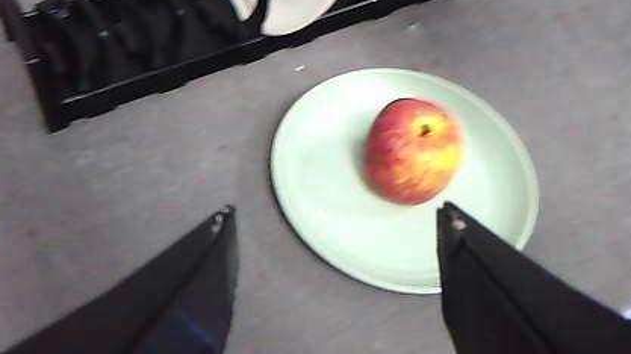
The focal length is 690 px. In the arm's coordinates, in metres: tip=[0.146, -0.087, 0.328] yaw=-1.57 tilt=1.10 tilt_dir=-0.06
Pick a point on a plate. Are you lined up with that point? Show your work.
Plate: pixel (327, 209)
Spot straight below the gripper: below the picture
Gap right in the picture ≈ 0.031 m
Gap up in the picture ≈ 0.208 m
Picture right, in the arm's axes = (cos(yaw), sin(yaw)) = (cos(-1.57), sin(-1.57)) = (0.001, -1.000)
Picture up, in the arm's axes = (-sin(yaw), cos(yaw)) = (1.000, 0.001)
Move = gap right × picture right + gap up × picture up = 0.031 × (0.001, -1.000) + 0.208 × (1.000, 0.001) = (0.208, -0.031) m
Goal = tip + move = (0.146, -0.087) + (0.208, -0.031) = (0.354, -0.118) m
Length of the move = √(0.208² + (-0.031)²) = 0.210 m
Lined up (within 0.02 m)? 0.210 ≥ 0.02, so no
